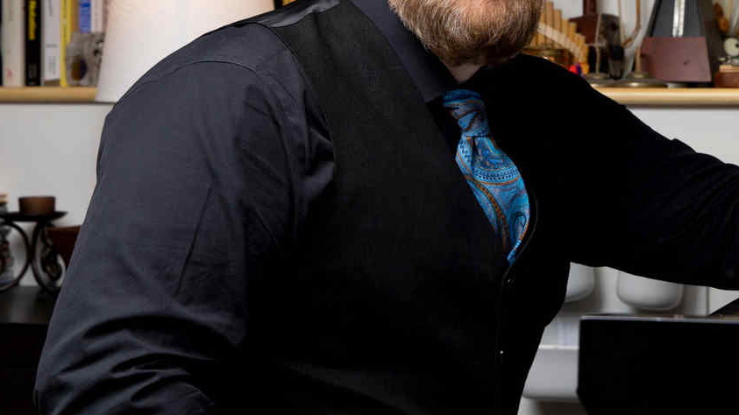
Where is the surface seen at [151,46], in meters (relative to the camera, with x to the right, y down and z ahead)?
(-0.36, -0.27, 2.31)

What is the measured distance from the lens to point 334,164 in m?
1.24

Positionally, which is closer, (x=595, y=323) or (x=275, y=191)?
(x=595, y=323)

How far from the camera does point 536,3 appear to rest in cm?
136

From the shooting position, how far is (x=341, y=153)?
1.24 meters

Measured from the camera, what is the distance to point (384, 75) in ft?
4.27

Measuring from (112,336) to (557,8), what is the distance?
1.66 meters

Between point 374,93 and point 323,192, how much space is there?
0.40 feet

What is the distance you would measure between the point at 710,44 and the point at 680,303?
0.47 meters

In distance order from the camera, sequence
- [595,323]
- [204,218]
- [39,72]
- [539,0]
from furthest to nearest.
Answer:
[39,72] > [539,0] > [204,218] > [595,323]

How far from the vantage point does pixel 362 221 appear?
1241 millimetres

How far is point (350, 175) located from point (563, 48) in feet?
3.94

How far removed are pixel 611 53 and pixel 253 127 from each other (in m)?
1.42

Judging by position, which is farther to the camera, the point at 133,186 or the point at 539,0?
the point at 539,0

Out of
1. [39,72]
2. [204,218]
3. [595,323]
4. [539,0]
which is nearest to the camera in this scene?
[595,323]

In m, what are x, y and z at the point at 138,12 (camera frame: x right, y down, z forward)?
(-0.39, -0.33, 2.31)

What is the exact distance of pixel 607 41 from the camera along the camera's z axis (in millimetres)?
2477

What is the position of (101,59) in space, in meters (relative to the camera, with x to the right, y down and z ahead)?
(-0.51, -0.29, 2.64)

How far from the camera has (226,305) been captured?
3.75 ft

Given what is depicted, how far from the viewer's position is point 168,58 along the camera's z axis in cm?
125

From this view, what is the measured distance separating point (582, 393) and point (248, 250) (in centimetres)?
44

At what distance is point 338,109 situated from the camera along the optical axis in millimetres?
1255
